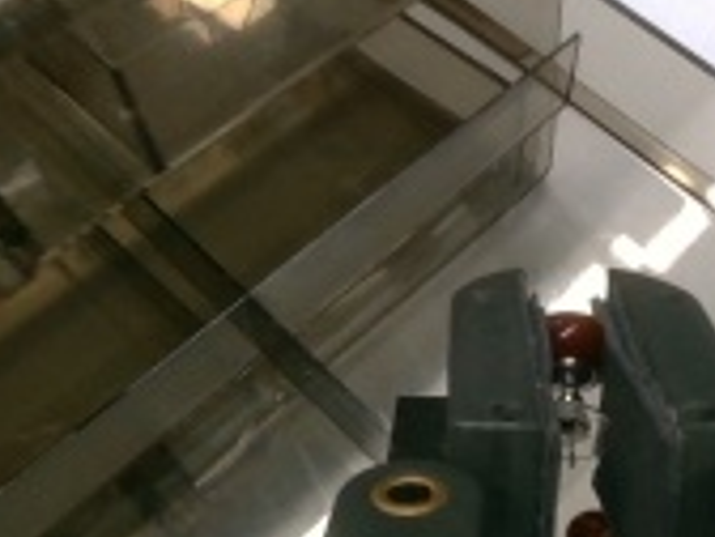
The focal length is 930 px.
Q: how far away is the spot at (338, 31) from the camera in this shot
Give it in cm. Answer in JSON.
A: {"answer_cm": 13}
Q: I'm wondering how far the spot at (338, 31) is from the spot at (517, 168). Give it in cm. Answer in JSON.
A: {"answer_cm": 8}
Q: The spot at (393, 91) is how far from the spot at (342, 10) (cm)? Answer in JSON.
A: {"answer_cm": 10}
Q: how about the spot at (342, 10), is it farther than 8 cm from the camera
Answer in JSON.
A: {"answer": true}
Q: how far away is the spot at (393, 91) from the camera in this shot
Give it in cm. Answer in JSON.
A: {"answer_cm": 22}
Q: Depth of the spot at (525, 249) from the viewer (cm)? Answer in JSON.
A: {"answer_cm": 20}
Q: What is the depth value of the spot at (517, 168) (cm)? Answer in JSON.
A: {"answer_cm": 20}
